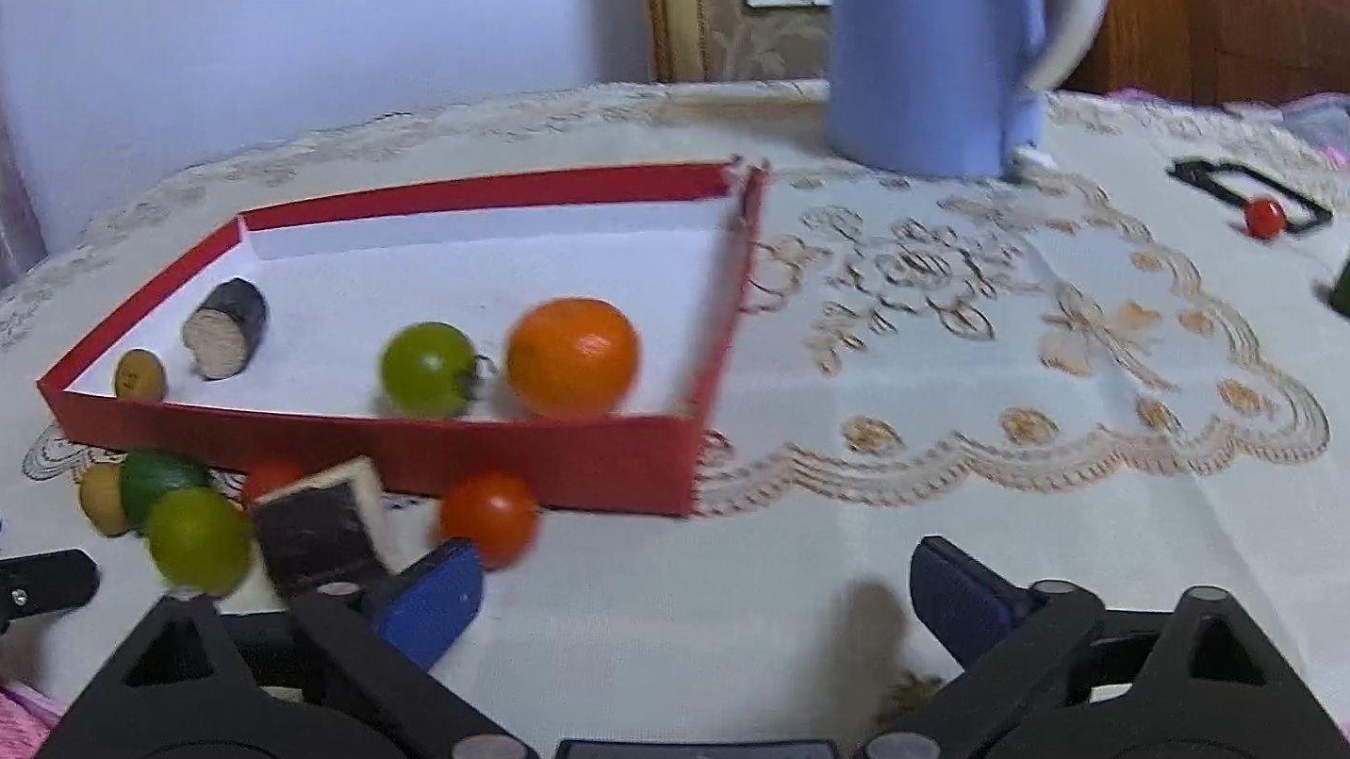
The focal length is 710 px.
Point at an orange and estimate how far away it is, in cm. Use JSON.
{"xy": [571, 354], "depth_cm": 20.7}
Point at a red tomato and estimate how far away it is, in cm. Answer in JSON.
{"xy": [493, 507], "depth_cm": 16.9}
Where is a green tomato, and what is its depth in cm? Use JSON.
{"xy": [430, 358], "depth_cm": 21.5}
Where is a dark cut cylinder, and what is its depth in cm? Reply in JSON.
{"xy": [225, 329], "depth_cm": 25.3}
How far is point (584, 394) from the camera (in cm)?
20.9
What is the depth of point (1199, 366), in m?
0.220
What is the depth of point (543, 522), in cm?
19.0
